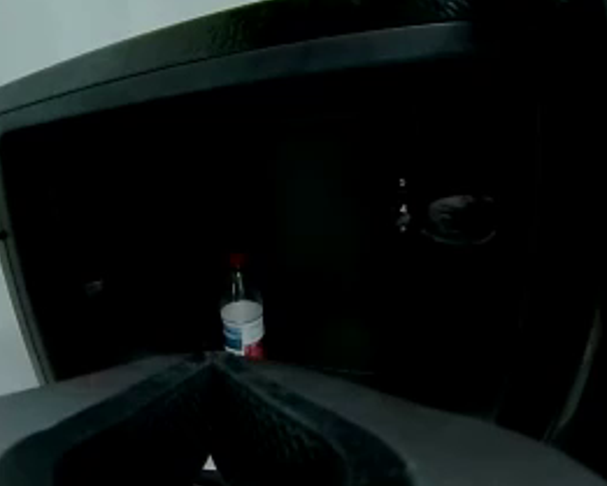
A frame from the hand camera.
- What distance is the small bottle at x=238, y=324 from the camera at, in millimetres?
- About 494 mm
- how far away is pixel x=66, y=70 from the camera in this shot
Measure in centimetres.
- About 15.3 cm
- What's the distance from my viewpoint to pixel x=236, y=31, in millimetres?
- About 130 mm
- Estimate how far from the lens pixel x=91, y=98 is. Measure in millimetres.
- About 156 mm
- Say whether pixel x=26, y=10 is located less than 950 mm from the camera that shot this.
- Yes
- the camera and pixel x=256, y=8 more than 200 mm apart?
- No
